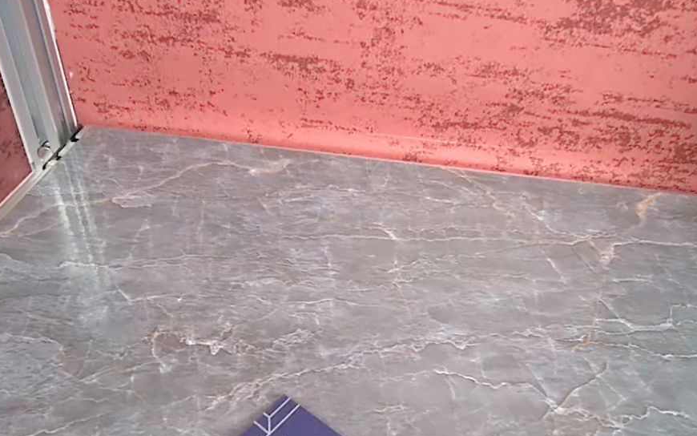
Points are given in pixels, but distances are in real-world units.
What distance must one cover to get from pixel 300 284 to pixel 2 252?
6.85 inches

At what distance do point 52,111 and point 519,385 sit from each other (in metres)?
0.413

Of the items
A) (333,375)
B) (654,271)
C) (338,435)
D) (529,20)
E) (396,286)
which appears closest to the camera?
(338,435)

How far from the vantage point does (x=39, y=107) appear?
0.447 meters

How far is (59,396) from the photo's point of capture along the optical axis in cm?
23.3

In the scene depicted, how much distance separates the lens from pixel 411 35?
1.384ft

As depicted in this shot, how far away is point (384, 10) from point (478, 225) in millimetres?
163

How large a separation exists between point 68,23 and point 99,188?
14.7 cm

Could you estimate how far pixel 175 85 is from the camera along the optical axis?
458 mm

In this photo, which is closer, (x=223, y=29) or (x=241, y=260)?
(x=241, y=260)

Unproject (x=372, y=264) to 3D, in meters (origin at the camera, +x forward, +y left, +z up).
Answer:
(0.326, -0.014, -0.028)

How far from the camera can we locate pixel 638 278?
0.336 metres

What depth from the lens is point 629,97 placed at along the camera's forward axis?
43.1cm

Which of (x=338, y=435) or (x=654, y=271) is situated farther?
(x=654, y=271)

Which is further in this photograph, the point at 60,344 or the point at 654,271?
the point at 654,271

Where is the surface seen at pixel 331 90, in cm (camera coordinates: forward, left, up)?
(44.9, 1.5, 9.2)

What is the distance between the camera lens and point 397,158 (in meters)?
0.475

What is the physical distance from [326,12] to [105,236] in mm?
218

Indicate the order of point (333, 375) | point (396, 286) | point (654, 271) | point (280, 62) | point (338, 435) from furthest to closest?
point (280, 62), point (654, 271), point (396, 286), point (333, 375), point (338, 435)

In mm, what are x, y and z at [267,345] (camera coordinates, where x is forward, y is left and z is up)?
(267, 41, -62)

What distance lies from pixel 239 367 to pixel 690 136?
390 mm

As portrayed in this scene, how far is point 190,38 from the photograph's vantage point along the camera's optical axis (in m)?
0.437

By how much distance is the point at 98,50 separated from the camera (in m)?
0.446
